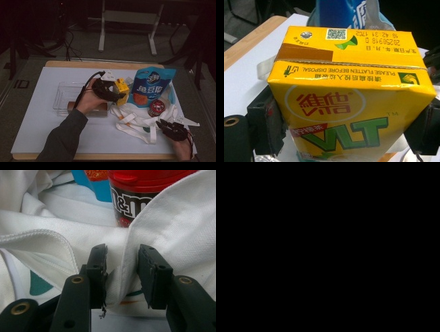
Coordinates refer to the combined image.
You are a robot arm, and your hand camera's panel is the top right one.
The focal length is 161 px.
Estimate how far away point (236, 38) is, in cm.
138.0
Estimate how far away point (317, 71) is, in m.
0.069
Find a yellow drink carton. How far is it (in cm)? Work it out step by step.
Position in the image: (354, 105)
Endpoints: (272, 92), (431, 101)
Apparent span = sqrt((431 - 272)**2 + (101 - 92)**2) = 159 px
Real span ~ 6.7 cm
Depth = focal length * real span / apparent span = 161 * 6.7 / 159 = 6.8 cm
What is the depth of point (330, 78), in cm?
6.7
